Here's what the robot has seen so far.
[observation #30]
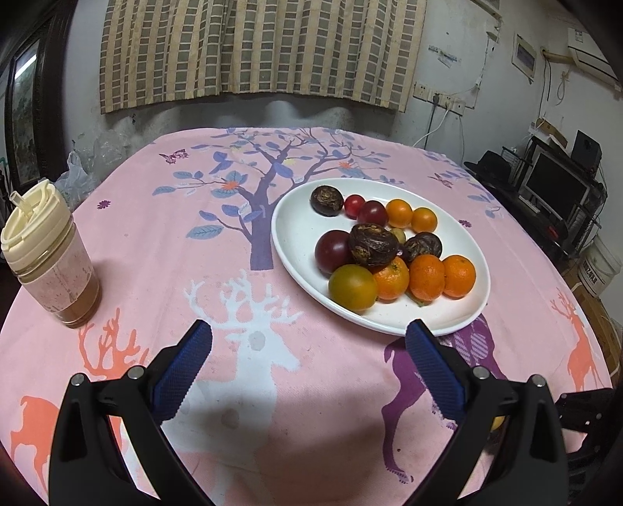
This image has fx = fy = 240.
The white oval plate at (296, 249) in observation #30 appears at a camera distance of 24 cm.
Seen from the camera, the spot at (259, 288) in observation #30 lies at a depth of 21 cm.
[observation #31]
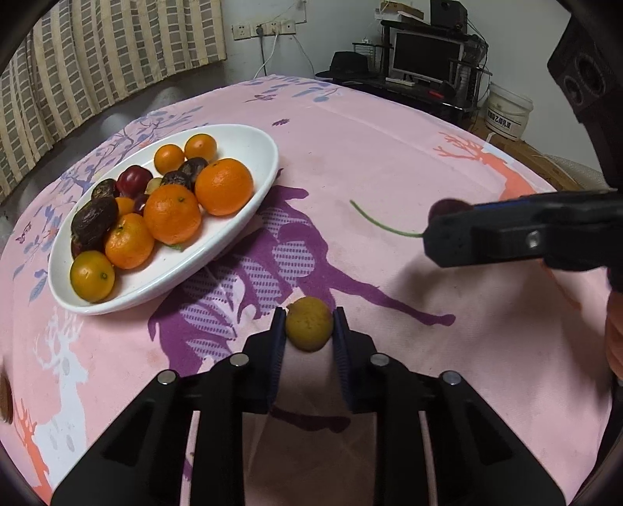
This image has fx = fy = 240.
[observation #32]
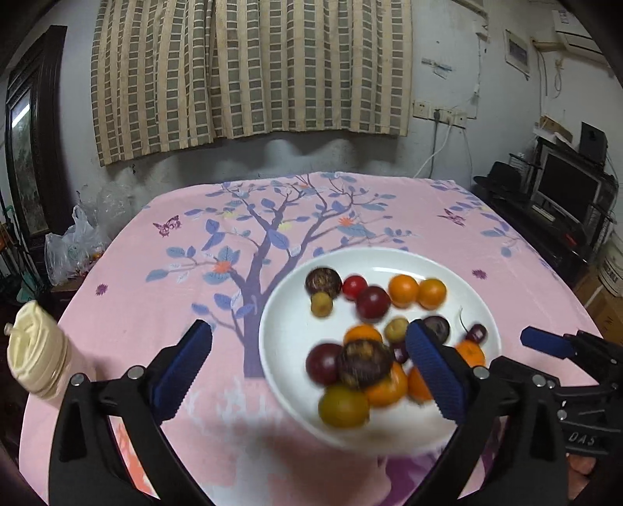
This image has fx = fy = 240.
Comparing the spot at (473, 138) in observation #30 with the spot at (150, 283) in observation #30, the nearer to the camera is the spot at (150, 283) in observation #30.
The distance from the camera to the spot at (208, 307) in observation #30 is 19 cm.
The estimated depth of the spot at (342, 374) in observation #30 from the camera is 16 cm.
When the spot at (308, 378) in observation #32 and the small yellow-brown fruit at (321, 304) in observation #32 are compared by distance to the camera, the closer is the spot at (308, 378) in observation #32.
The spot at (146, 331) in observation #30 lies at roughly 16 cm from the camera.
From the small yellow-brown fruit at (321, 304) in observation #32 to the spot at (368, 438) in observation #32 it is 14 cm.
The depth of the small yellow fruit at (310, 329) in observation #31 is 11 cm.
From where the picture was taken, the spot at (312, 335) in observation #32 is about 24 cm away.
